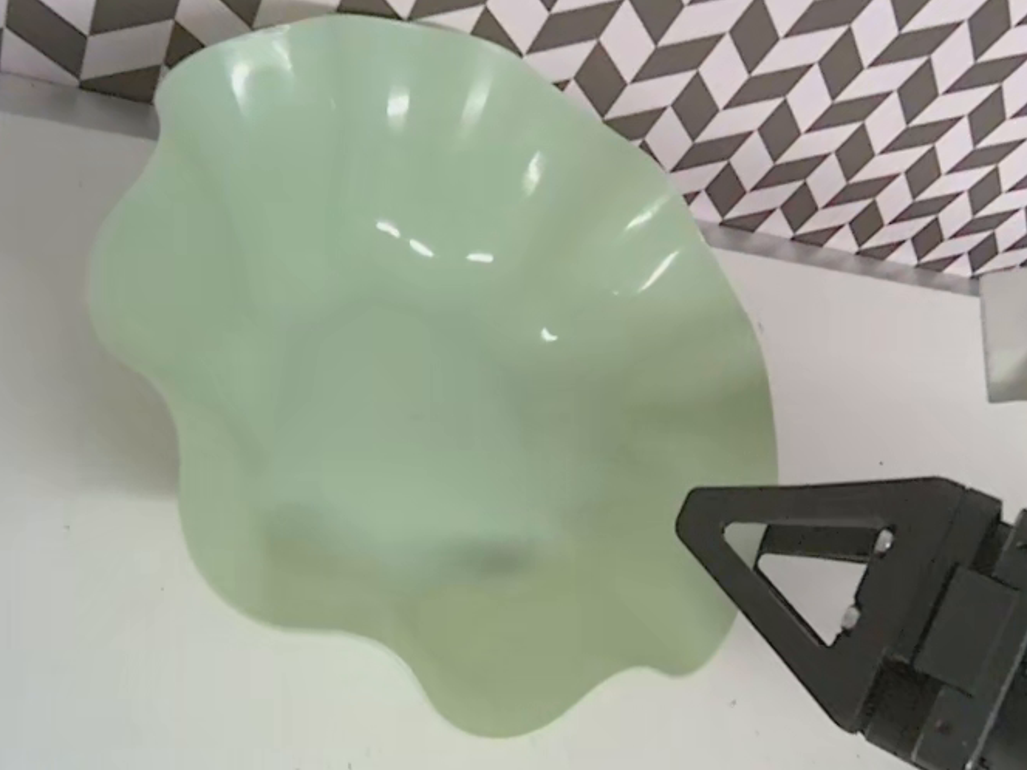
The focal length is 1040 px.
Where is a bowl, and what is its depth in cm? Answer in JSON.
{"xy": [430, 362], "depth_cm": 37.7}
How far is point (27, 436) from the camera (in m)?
0.300
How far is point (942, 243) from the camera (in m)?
0.576
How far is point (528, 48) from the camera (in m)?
0.383
